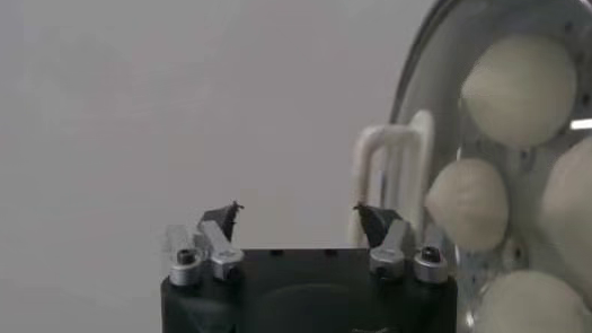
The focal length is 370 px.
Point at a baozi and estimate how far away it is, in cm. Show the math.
Location: (519, 87)
Edges: (496, 140), (547, 38)
Size in pixels = √((547 − 496)² + (140 − 38)²) = 114 px
True size ≈ 7.8 cm
Distance = focal length × true size ÷ size in pixels = 370 × 7.8 ÷ 114 = 25.3 cm
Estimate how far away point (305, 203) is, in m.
0.567
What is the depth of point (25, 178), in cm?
54.1
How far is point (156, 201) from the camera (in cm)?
55.2
